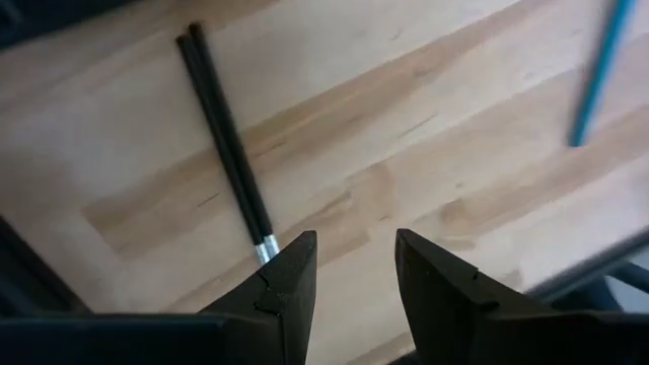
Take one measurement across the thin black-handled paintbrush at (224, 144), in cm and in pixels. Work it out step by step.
True size ≈ 1.2 cm
Edges: (216, 147), (239, 139)
Size in pixels = sqrt((239 - 216)^2 + (147 - 139)^2) = 24 px
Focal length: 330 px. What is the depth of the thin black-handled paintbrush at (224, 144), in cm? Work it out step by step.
Distance = focal length * true size / size in pixels = 330 * 1.2 / 24 = 16.5 cm
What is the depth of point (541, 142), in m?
0.20
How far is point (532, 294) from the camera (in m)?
0.24
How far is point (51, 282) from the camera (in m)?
0.16
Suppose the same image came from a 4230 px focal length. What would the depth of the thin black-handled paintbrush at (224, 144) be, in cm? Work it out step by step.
Distance = focal length * true size / size in pixels = 4230 * 1.2 / 24 = 211.5 cm
